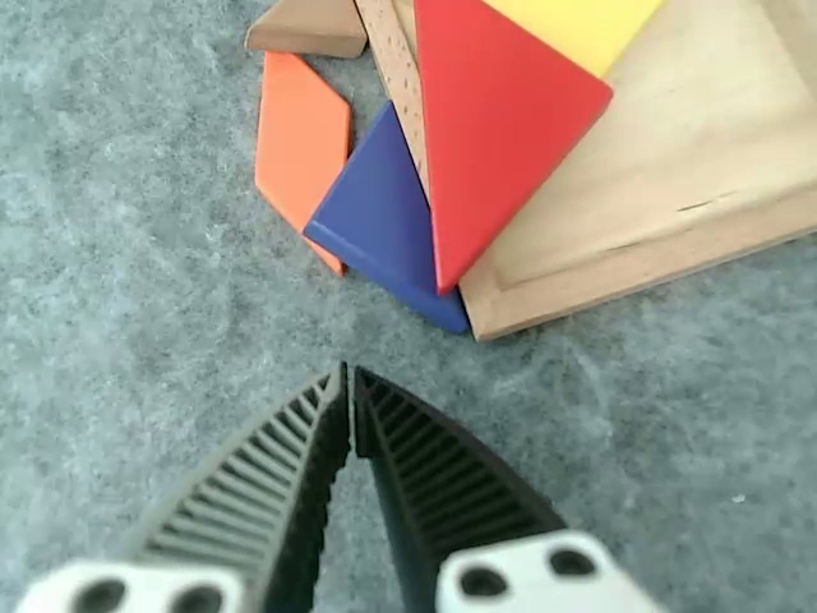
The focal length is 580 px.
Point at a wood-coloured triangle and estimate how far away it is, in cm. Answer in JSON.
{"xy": [313, 26], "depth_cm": 15.1}
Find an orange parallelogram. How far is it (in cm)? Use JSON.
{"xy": [300, 142], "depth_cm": 14.9}
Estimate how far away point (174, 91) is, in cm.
15.5
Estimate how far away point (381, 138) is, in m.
0.14
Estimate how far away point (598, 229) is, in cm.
13.8
